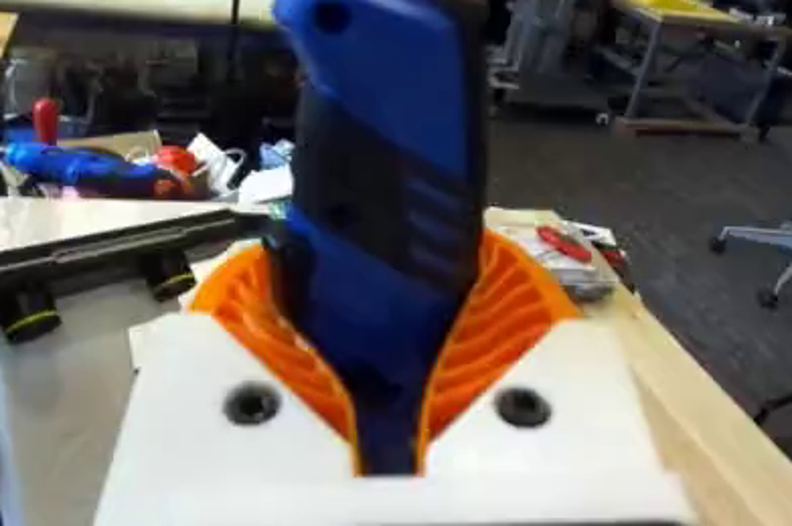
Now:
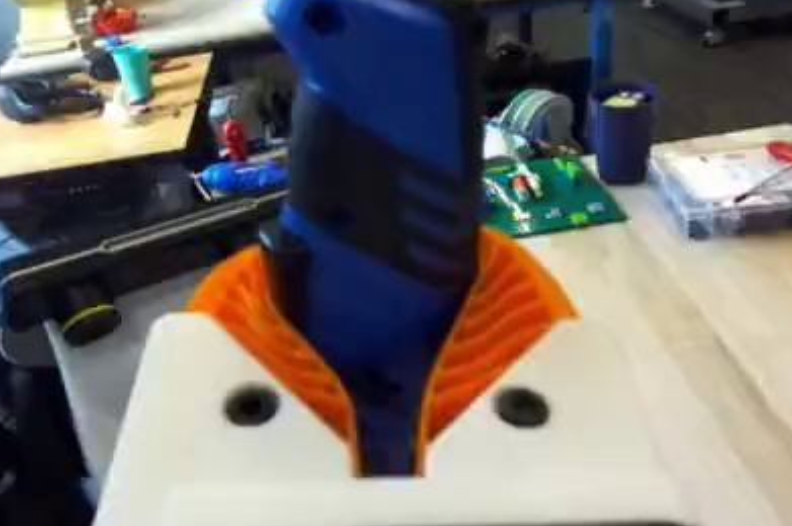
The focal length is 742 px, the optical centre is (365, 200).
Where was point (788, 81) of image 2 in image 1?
[542, 163]
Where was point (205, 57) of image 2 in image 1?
[10, 18]
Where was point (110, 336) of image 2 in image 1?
[44, 337]
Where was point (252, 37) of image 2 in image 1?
[64, 7]
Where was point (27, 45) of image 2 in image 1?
out of view
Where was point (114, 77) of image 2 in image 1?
out of view
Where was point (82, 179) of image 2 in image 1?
out of view
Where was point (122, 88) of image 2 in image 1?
out of view
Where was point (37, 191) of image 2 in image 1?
out of view
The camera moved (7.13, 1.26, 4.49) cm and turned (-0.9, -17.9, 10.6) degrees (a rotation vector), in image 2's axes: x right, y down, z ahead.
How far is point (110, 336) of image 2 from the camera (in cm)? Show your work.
In image 1: (44, 337)
Lens distortion: small
With the camera's turn undone = (44, 337) rotated by (0.9, 17.9, -10.6) degrees = (319, 347)
Parallax in x = 319 - 110 = 209 px
Pixels from centre = 319 - 365 = -46 px
Depth = (focal length * move right - pixels from centre * move ahead) / parallax = (742 * 7.13 - (-46) * 4.49) / 209 = (5290.46 - (-206.54)) / 209 = 5497 / 209 = 26.3 cm
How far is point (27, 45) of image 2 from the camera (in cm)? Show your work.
In image 1: out of view, so can't triangulate
Depth ≈ 213.5 cm
